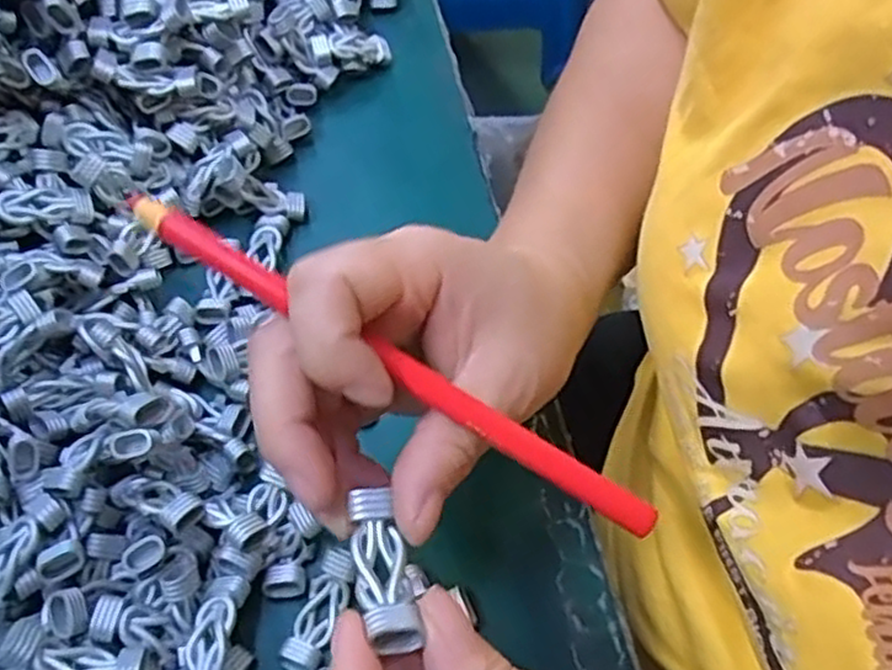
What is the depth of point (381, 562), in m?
0.202
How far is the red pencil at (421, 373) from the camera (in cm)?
21.7
